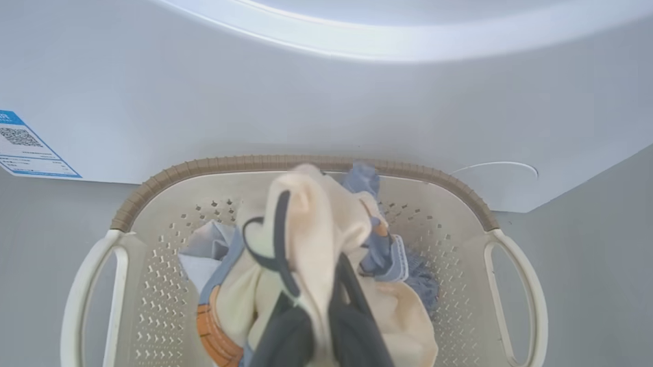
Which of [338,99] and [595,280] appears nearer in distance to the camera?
[338,99]

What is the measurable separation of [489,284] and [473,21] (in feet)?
0.602

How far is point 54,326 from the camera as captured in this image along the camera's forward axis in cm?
28.7

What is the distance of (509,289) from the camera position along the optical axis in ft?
1.213

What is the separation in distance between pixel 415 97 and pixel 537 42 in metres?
0.069

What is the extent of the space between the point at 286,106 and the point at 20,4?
0.456 ft

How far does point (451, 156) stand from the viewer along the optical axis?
0.287 metres

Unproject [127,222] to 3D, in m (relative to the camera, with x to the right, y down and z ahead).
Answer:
(-0.125, 0.025, 0.215)

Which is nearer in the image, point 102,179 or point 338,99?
point 338,99

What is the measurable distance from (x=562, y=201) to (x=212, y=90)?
0.436 m

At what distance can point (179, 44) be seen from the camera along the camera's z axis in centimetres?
17.9

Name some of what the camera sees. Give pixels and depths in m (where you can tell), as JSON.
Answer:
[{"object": "cream garment", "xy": [316, 222]}, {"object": "basket", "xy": [159, 345], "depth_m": 0.249}]

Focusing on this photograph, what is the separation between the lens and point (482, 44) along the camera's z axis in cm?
18.4

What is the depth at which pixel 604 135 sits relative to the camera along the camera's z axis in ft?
0.830

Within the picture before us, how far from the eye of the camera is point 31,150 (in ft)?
0.915

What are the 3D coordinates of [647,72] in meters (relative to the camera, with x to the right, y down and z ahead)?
(0.186, -0.064, 0.192)

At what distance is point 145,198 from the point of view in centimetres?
22.4

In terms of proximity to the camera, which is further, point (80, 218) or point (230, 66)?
point (80, 218)
